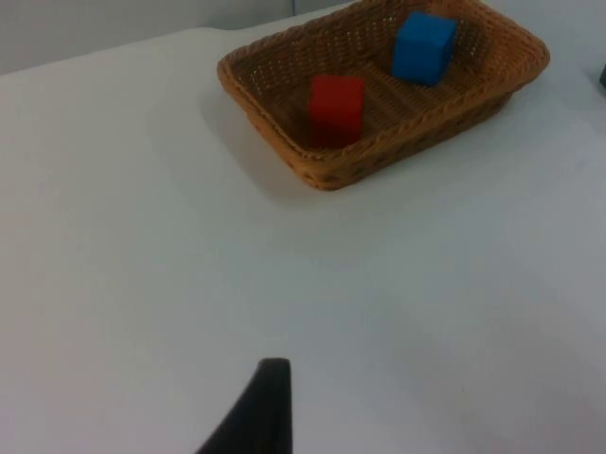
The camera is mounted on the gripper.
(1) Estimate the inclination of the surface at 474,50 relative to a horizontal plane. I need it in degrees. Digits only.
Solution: 73
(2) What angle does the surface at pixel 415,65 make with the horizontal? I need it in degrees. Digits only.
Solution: 87
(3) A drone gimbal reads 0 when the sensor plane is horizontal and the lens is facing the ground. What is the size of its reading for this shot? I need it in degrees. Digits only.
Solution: 41
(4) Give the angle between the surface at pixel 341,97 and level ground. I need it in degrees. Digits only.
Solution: 1
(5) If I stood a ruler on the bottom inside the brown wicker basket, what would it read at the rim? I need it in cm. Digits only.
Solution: 5.4
